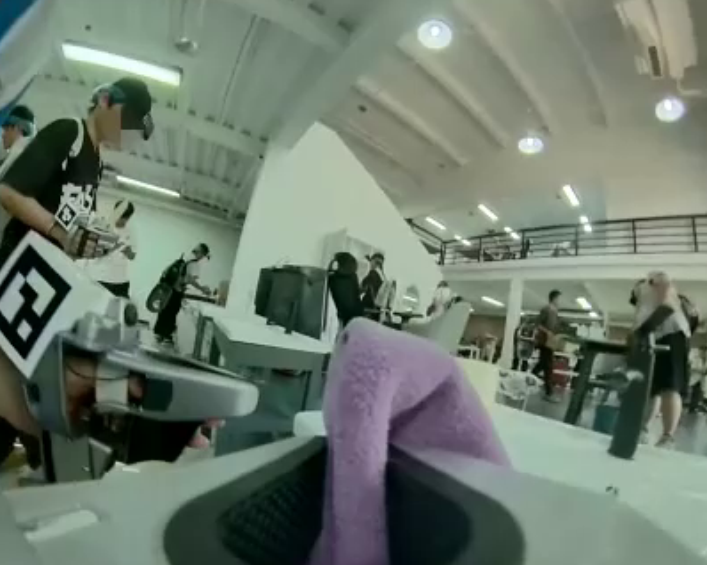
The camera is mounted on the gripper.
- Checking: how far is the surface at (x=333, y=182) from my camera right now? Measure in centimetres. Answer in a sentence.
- The surface at (x=333, y=182) sits 405.6 cm from the camera.
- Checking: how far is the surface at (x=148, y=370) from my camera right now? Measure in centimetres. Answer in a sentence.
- The surface at (x=148, y=370) sits 13.2 cm from the camera.
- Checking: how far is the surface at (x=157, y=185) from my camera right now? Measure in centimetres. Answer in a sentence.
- The surface at (x=157, y=185) sits 418.2 cm from the camera.
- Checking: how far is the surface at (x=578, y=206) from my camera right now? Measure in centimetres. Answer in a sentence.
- The surface at (x=578, y=206) sits 522.0 cm from the camera.
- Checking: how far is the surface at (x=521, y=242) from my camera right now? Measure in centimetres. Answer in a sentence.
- The surface at (x=521, y=242) sits 627.2 cm from the camera.
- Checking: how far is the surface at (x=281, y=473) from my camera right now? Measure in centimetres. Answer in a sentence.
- The surface at (x=281, y=473) sits 7.0 cm from the camera.
